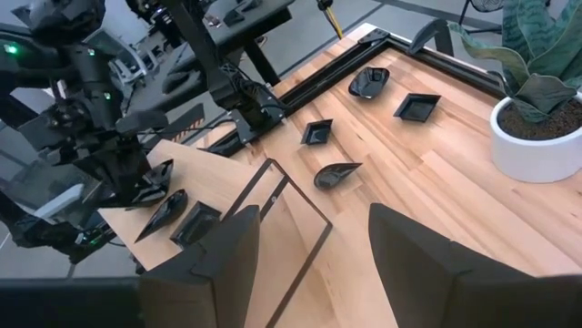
[request] Looking at the gripper, is the potted plant near [536, 117] off to its left or its right?
A) right
B) left
[reply] A) right
[request] Along the approach vector, what's the offset from the TCP to the potted plant near [536, 117]?
A) 23.3 cm
B) 11.5 cm
C) 94.8 cm
D) 47.0 cm
[reply] A) 23.3 cm
